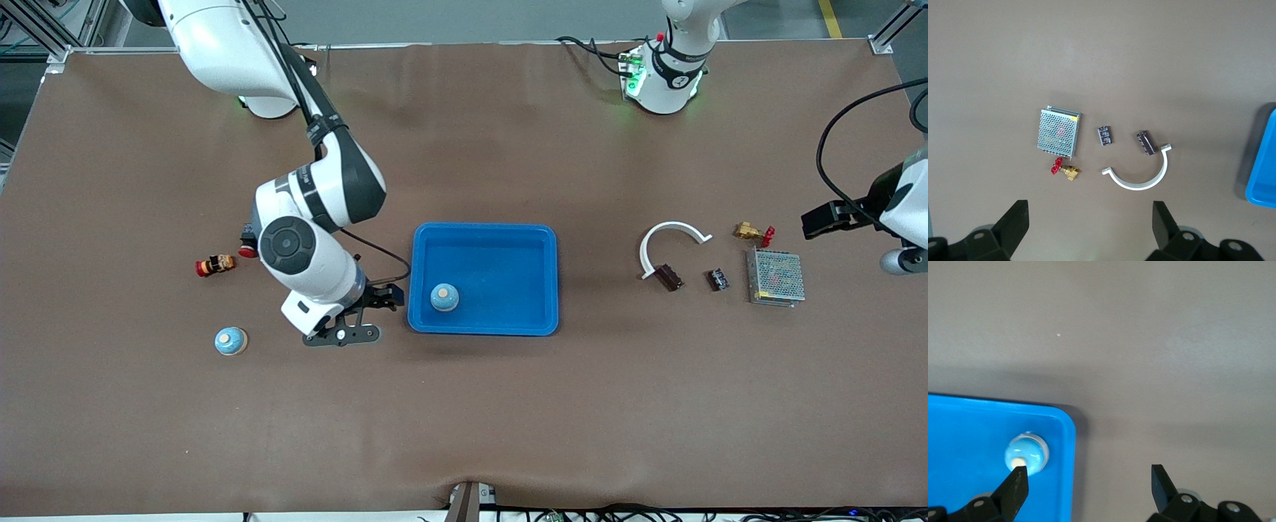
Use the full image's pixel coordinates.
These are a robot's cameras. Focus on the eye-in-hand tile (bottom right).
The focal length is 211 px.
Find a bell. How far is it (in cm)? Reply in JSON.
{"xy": [1026, 453], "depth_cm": 30.6}
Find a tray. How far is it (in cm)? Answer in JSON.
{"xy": [977, 440], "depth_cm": 34.5}
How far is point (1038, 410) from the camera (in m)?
0.30
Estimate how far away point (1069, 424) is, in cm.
29.9
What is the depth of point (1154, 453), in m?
0.33
